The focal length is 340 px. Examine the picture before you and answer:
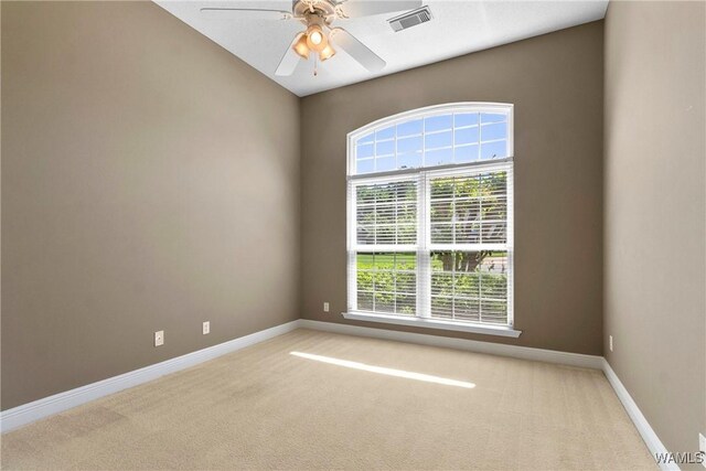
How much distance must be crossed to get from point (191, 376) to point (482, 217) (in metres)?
3.18

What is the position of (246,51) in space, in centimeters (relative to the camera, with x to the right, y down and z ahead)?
(-112, -194, 360)

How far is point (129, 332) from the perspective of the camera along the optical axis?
272 centimetres

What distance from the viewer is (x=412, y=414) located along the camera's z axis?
7.47 feet

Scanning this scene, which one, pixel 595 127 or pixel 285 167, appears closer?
pixel 595 127

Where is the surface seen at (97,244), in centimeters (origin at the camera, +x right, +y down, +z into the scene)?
(-189, 7, 252)

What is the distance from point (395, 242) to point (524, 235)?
55.6 inches

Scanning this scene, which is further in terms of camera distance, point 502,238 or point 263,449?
point 502,238

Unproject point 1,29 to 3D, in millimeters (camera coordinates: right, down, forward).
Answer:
(-2128, -1249, 2064)

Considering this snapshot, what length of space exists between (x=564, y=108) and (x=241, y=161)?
3.32m

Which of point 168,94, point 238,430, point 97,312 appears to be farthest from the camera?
point 168,94

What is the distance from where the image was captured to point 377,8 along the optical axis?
2.04m

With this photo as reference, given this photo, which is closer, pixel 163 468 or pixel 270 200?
pixel 163 468

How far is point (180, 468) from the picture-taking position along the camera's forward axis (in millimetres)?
1739

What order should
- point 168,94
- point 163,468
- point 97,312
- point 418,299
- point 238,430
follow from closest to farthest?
point 163,468 < point 238,430 < point 97,312 < point 168,94 < point 418,299

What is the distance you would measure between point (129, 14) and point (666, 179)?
12.5 ft

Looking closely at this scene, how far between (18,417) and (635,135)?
4.24m

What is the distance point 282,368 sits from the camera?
311cm

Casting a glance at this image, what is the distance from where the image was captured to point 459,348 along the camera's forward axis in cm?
366

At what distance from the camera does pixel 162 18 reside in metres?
2.99

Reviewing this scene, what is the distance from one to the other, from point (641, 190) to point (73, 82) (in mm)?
3804

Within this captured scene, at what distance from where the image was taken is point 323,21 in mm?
2146

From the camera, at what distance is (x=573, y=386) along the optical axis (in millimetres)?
2688
